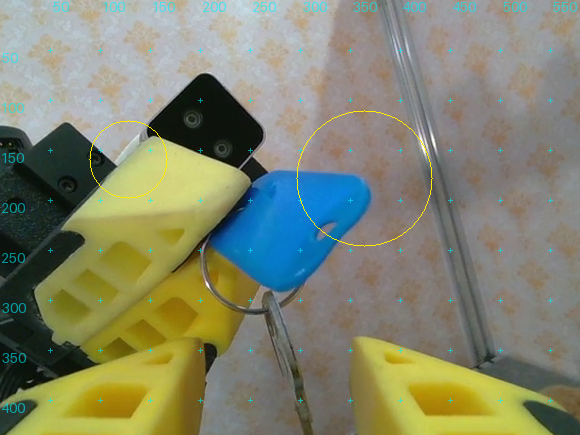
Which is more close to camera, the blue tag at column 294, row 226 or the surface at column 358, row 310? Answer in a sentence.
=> In the comparison between the blue tag at column 294, row 226 and the surface at column 358, row 310, the closer to the camera is the blue tag at column 294, row 226.
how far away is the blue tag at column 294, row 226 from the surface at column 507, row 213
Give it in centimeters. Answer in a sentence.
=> Taking depth into account, the surface at column 507, row 213 and the blue tag at column 294, row 226 are 74.8 cm apart.
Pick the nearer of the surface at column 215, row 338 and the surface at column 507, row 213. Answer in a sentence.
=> In this photo, of the surface at column 215, row 338 and the surface at column 507, row 213, the one closer to the camera is the surface at column 215, row 338.
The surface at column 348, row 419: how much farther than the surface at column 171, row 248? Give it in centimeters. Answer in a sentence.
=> The front-to-back separation from the surface at column 171, row 248 back to the surface at column 348, row 419 is 67.2 cm.
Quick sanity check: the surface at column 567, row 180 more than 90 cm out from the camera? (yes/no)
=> No
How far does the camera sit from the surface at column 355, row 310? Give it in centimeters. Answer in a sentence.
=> From where the picture was taken, the surface at column 355, row 310 is about 77.4 cm away.
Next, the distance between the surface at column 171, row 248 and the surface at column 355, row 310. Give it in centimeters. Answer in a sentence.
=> distance from the surface at column 171, row 248 to the surface at column 355, row 310 is roughly 71.6 cm
